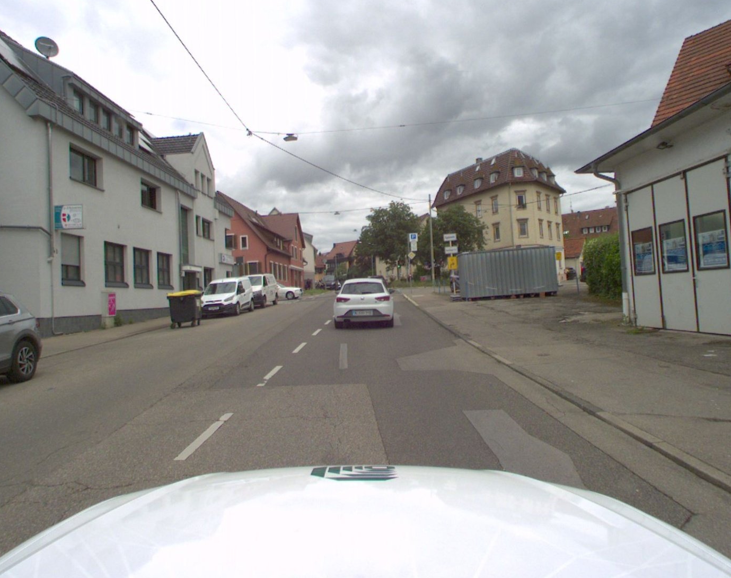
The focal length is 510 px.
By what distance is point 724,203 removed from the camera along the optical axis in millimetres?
9516

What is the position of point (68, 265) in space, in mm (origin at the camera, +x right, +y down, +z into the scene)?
(-10621, -837, 17871)

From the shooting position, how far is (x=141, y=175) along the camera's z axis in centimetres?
2320

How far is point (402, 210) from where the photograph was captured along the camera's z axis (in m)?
65.8

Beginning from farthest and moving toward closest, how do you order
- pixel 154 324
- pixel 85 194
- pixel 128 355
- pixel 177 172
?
pixel 177 172 > pixel 154 324 > pixel 85 194 > pixel 128 355

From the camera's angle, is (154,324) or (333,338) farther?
(154,324)

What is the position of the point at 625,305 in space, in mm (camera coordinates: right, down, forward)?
(6396, 399, 13038)

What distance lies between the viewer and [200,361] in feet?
32.2

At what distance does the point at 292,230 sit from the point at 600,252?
141 feet

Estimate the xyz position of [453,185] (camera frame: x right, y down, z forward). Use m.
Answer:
(12.08, -14.29, 71.95)

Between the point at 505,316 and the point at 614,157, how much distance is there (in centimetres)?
565

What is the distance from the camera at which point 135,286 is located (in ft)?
73.3

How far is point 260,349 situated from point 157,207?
1700 cm

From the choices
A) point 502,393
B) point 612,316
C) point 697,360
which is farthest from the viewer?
point 612,316

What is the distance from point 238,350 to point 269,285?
63.1 ft

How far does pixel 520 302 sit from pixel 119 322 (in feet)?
53.4

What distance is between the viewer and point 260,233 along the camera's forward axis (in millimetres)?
49843

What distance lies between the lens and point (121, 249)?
2164 cm

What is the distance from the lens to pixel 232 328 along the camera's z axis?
16622 mm

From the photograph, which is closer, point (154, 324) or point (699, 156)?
point (699, 156)

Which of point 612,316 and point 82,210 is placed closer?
point 612,316

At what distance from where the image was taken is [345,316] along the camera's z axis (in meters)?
14.2

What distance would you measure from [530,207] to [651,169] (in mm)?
50315
